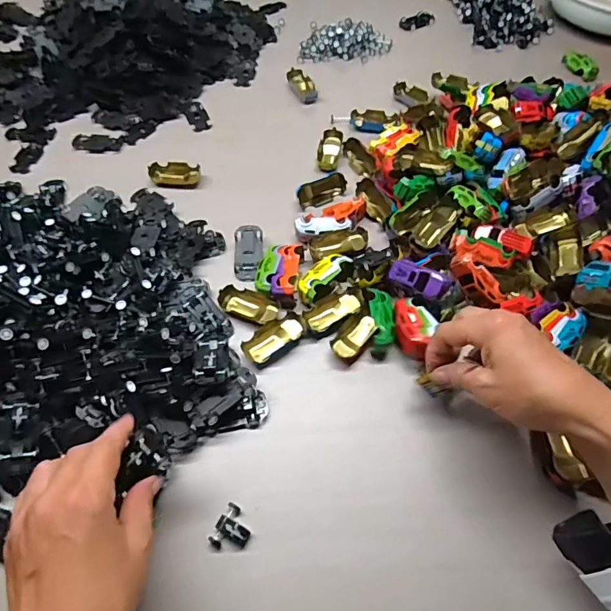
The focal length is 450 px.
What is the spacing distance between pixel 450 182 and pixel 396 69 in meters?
0.291

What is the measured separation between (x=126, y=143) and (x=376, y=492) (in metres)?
0.532

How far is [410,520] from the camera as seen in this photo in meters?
0.378

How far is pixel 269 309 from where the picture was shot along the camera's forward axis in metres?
0.461

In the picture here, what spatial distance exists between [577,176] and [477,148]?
118mm

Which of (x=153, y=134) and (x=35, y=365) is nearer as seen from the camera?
(x=35, y=365)

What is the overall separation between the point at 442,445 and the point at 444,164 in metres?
0.326

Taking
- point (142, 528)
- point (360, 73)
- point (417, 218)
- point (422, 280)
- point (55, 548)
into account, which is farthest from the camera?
point (360, 73)

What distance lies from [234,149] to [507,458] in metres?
0.487

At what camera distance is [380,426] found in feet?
1.353

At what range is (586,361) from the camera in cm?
43.5

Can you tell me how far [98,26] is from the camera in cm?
64.2

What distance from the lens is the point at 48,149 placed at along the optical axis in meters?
0.606

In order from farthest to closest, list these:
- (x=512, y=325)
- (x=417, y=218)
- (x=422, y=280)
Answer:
(x=417, y=218) → (x=422, y=280) → (x=512, y=325)

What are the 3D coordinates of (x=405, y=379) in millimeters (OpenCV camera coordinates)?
(95, 70, 430)

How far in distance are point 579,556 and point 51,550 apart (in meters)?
0.327

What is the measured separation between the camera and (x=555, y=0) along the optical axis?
753 millimetres

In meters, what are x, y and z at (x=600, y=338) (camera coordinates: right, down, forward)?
(0.288, 0.032, 0.443)

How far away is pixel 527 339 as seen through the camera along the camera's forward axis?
12.29 inches

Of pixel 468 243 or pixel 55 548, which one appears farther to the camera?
pixel 468 243

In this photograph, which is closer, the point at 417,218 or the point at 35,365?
the point at 35,365

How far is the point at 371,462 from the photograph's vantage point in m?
0.400

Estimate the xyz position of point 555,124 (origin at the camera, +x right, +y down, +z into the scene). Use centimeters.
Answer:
(31.3, -22.8, 57.0)
